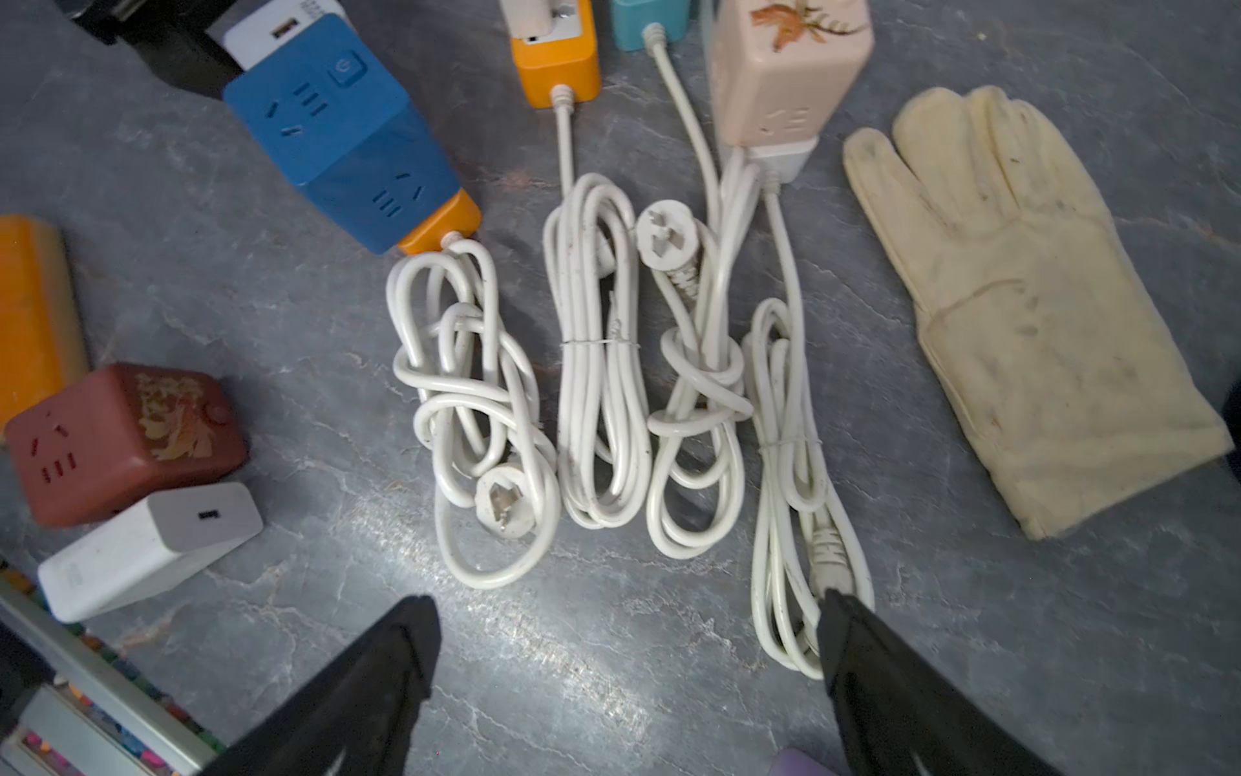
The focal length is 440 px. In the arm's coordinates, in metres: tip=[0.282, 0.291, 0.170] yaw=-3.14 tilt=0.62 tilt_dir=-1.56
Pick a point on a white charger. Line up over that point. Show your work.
White charger: pixel (183, 526)
Spot straight below the gripper: (624, 529)
Error right in the image ≈ -0.213 m
Error up in the image ≈ 0.000 m
Image right, in the arm's axes = (cos(yaw), sin(yaw)) = (cos(-3.14), sin(-3.14)) = (-1.000, -0.002)
Image up, in the arm's axes = (-sin(yaw), cos(yaw)) = (0.002, -1.000)
Move = error right × image right + error up × image up = -0.213 × (-1.000, -0.002) + 0.000 × (0.002, -1.000) = (0.213, 0.000) m
New position = tip + move = (0.282, 0.291) + (0.213, 0.000) = (0.495, 0.291) m
Length of the move = √(0.213² + 0.000²) = 0.213 m
Lined up before moving (within 0.02 m)? 0.213 ≥ 0.02, so no
